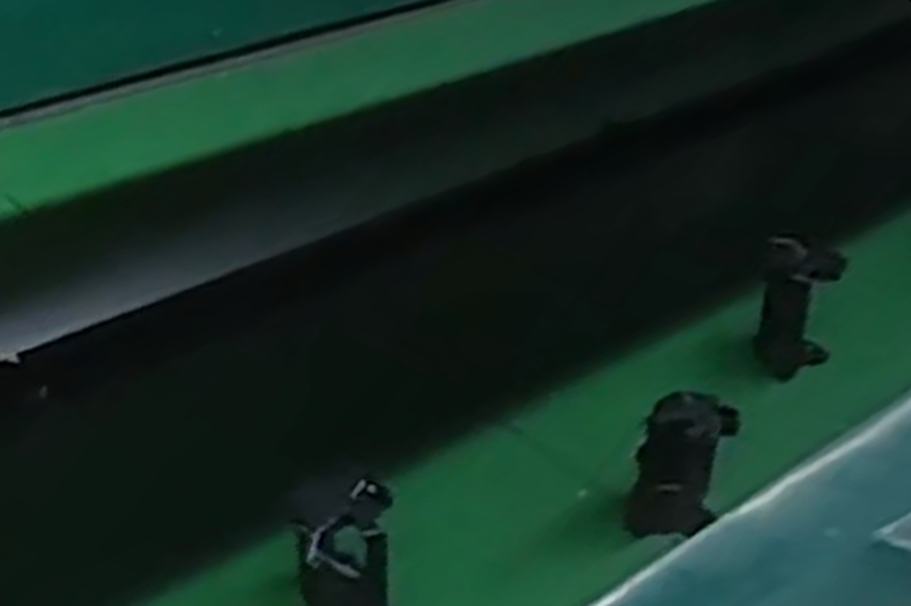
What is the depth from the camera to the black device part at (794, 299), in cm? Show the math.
Edge pixels: (799, 237), (781, 380)
Real span across the line of sight ≈ 8.8 cm
Span in the image = √((799 - 781)² + (380 - 237)²) = 144 px
Focal length ≈ 1260 px
Depth = focal length × real span / span in the image = 1260 × 8.8 / 144 = 77.0 cm
